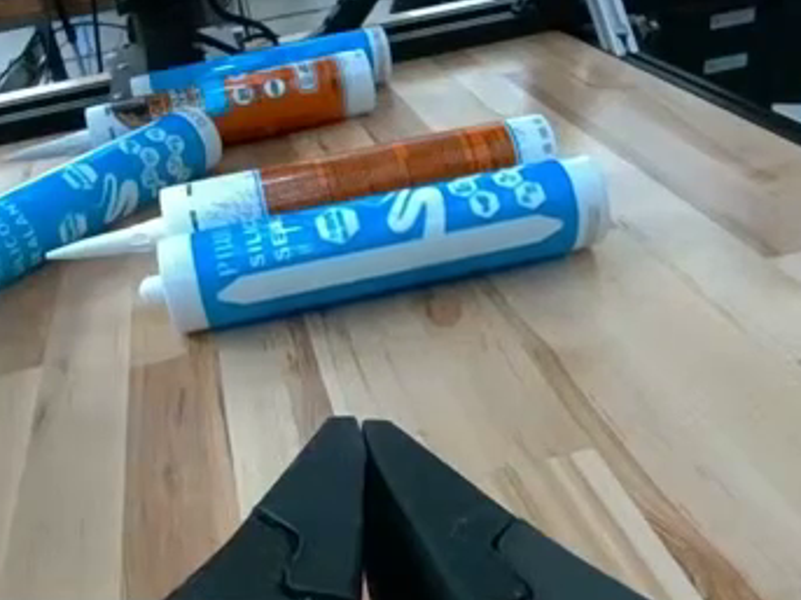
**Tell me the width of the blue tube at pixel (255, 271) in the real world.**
0.05 m

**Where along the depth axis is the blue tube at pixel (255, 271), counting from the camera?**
0.35 m

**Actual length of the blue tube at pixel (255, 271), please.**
0.24 m

